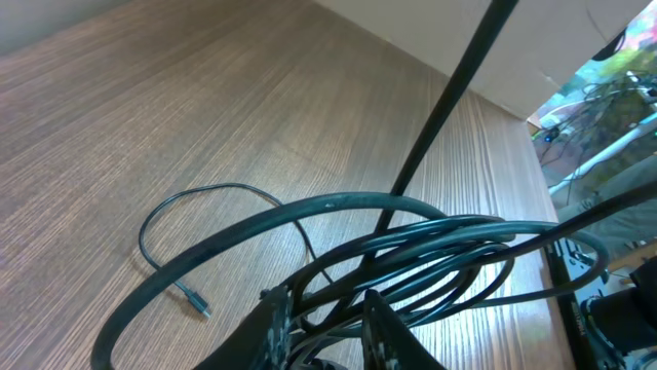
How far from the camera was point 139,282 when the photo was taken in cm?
26.8

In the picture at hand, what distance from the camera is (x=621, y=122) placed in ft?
6.270

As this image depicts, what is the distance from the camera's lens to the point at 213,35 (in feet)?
1.701

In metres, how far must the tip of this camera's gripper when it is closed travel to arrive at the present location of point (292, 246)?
0.255

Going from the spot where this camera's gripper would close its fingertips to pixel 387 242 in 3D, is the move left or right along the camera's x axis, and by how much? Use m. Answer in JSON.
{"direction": "right", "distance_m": 0.018}

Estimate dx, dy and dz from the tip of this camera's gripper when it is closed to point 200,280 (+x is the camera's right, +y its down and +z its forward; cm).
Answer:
(-11.1, 4.8, 19.4)

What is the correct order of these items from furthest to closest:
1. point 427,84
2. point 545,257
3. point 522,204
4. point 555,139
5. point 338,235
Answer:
point 555,139 → point 427,84 → point 522,204 → point 545,257 → point 338,235

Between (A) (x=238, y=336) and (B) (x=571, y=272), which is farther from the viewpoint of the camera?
(B) (x=571, y=272)

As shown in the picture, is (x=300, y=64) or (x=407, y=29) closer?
(x=300, y=64)

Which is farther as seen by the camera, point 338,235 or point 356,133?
point 356,133

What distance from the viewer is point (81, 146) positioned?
0.320 metres

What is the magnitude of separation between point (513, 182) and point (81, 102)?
66.3 cm

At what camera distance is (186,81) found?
433 millimetres

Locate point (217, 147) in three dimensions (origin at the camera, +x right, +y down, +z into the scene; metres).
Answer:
(-0.130, -0.045, 0.386)

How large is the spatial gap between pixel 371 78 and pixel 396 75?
82 mm

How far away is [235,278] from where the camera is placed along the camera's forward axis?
0.303 metres

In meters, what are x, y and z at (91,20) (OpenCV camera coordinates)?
(-0.312, -0.218, 0.433)

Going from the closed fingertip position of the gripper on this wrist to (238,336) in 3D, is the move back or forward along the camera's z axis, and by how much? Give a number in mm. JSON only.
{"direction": "back", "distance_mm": 31}

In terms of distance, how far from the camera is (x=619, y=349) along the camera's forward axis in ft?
1.307

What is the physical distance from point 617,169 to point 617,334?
1.857 m

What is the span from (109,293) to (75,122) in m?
0.187

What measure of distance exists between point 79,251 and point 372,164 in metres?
0.349

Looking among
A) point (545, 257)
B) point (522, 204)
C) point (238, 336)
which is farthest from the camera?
point (522, 204)

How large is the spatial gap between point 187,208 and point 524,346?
1.342ft

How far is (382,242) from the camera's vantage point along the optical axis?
0.095 meters

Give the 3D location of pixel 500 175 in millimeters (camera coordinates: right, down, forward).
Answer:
(315, -20, 608)

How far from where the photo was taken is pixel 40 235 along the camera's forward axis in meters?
0.261
